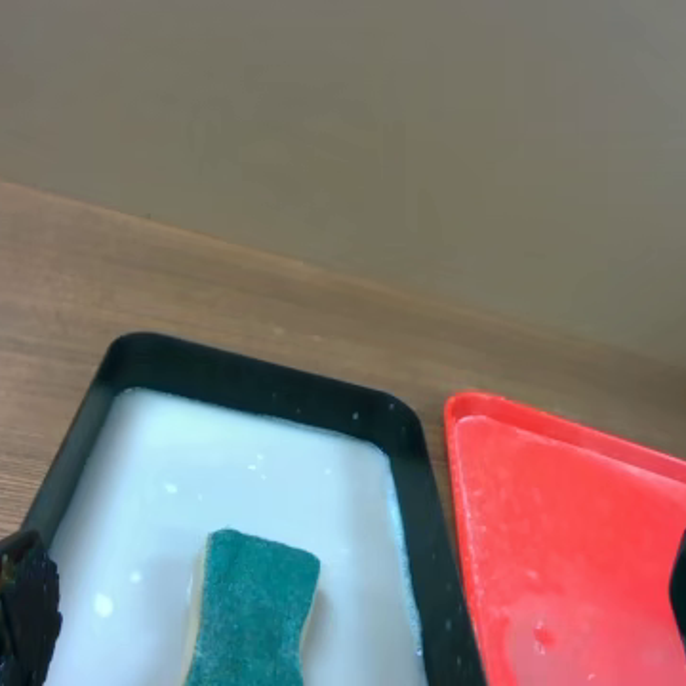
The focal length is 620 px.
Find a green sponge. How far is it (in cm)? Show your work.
Pixel: (256, 574)
Endpoints: (194, 605), (305, 622)
Size in the image = √((305 - 194)² + (622 - 605)²) = 112 px
Actual size ≈ 4.5 cm
Depth = focal length · actual size / size in the image = 620 · 4.5 / 112 = 24.9 cm
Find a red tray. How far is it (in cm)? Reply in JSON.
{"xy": [578, 504], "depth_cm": 43.0}
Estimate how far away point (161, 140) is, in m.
0.539
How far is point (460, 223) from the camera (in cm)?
62.3
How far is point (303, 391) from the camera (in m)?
0.381
